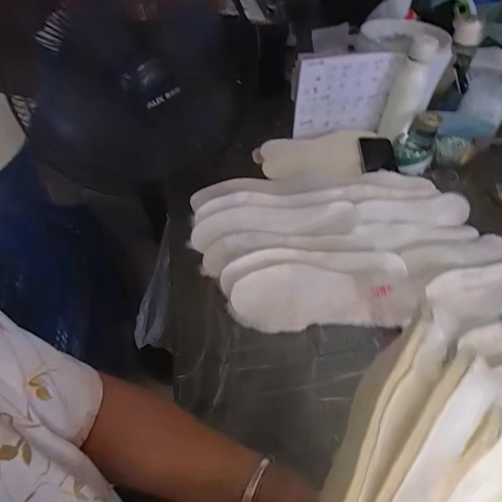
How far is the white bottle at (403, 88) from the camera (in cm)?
77.6
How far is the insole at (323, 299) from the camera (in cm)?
55.9
